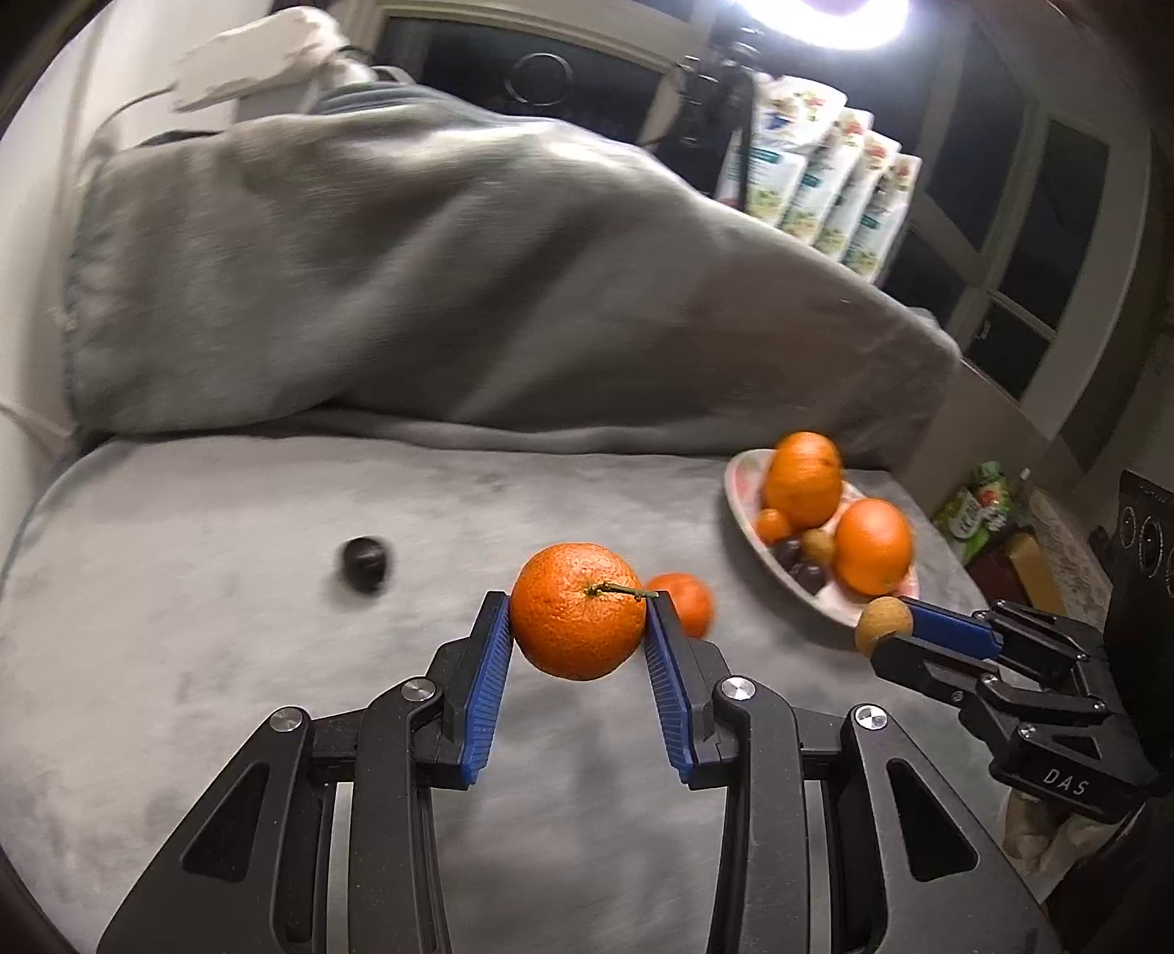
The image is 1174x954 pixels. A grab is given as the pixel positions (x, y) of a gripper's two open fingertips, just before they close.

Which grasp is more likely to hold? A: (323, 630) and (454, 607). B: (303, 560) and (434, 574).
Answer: B

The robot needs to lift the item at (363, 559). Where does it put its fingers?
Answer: [[305, 579], [426, 560]]

